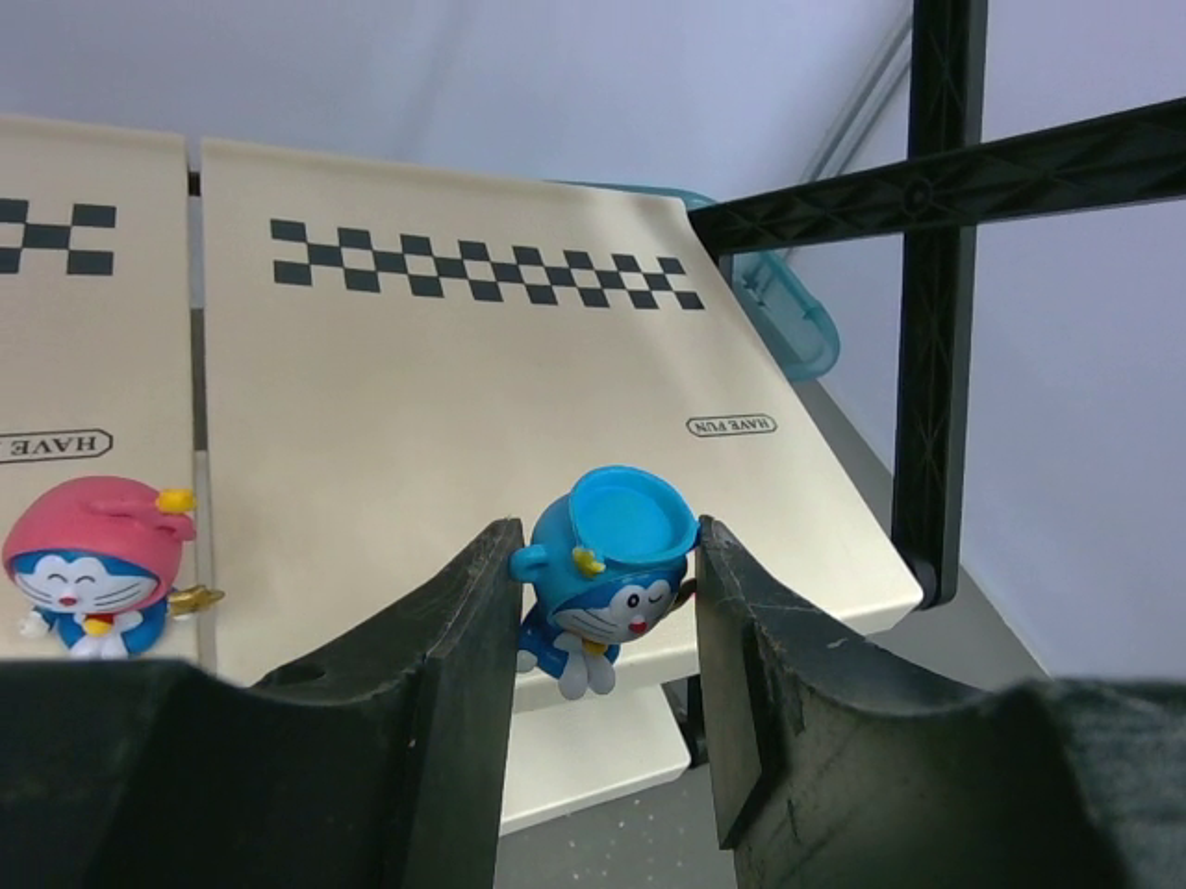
> For an arm entering from the right edge of the camera's view, which of the blue-hatted toy @ 612,578 or the pink-hooded toy @ 102,567 is first in line?
(1) the blue-hatted toy
(2) the pink-hooded toy
(1)
> Would a robot that believes the blue-hatted toy @ 612,578 is further right than the pink-hooded toy @ 102,567 in this view be mistaken?
(1) no
(2) yes
(1)
